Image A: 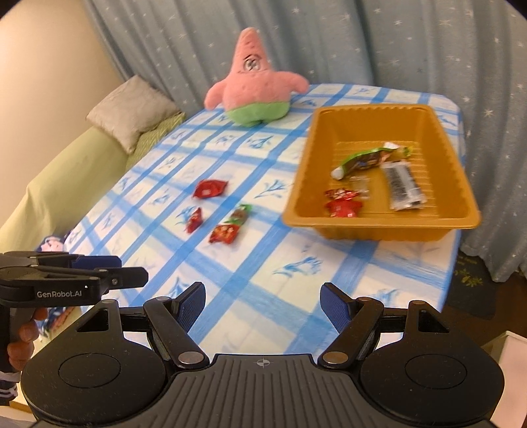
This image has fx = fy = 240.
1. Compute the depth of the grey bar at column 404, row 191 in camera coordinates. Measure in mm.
Relative to the camera, the grey bar at column 404, row 191 sits at a depth of 282 mm.
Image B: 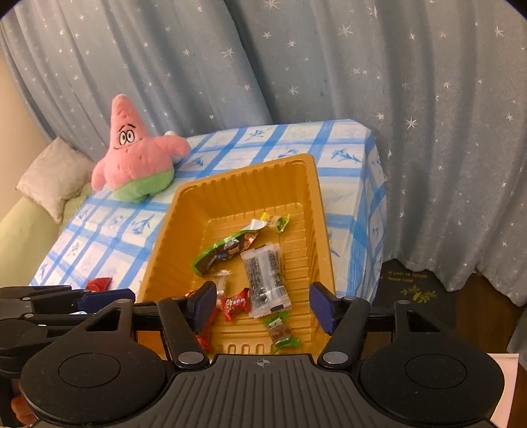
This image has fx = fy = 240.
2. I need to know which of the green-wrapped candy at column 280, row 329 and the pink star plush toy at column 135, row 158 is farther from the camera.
Of the green-wrapped candy at column 280, row 329 and the pink star plush toy at column 135, row 158, the one with the larger depth is the pink star plush toy.
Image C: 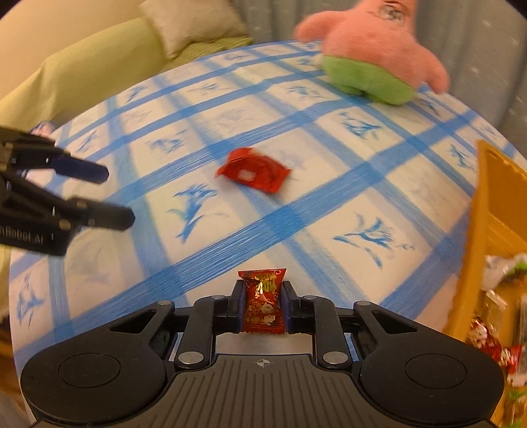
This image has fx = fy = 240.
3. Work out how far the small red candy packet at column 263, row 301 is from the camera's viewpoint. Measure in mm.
The range from the camera to the small red candy packet at column 263, row 301 is 135 mm.
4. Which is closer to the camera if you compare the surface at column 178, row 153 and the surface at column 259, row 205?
Of the surface at column 178, row 153 and the surface at column 259, row 205, nearest the camera position is the surface at column 259, row 205.
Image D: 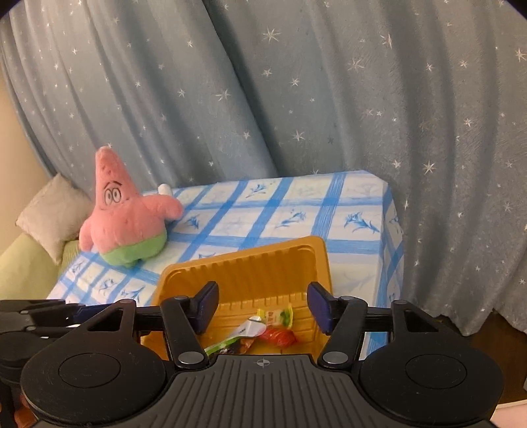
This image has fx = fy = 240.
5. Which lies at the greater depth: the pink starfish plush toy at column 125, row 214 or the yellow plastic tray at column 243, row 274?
Of the two, the pink starfish plush toy at column 125, row 214 and the yellow plastic tray at column 243, row 274, the farther is the pink starfish plush toy.
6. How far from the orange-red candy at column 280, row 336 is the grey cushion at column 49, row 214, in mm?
Measured point to point, the grey cushion at column 49, row 214 and the orange-red candy at column 280, row 336 are 1428 mm apart.
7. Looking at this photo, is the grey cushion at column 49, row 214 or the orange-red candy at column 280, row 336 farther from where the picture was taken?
Between the grey cushion at column 49, row 214 and the orange-red candy at column 280, row 336, the greater distance from the camera belongs to the grey cushion.
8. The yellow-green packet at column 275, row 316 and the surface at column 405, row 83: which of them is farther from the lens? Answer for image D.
Between the yellow-green packet at column 275, row 316 and the surface at column 405, row 83, the object deeper in the scene is the surface at column 405, row 83.
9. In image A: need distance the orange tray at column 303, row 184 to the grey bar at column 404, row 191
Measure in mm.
The 3D distance between the orange tray at column 303, row 184 and the grey bar at column 404, row 191 comes to 135 mm.
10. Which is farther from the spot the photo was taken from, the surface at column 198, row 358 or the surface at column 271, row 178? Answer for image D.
Between the surface at column 198, row 358 and the surface at column 271, row 178, the more distant from the lens is the surface at column 271, row 178.
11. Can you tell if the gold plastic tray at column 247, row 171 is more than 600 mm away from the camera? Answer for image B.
No.
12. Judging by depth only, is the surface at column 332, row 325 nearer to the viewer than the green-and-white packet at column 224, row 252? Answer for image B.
Yes.
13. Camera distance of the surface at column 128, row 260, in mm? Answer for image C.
The surface at column 128, row 260 is at a depth of 191 mm.
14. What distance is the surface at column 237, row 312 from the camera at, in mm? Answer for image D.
The depth of the surface at column 237, row 312 is 308 mm.
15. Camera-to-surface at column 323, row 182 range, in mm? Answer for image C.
The surface at column 323, row 182 sits 231 mm from the camera.
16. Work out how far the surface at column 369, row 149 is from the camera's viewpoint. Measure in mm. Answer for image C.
Looking through the camera, the surface at column 369, row 149 is about 257 mm away.
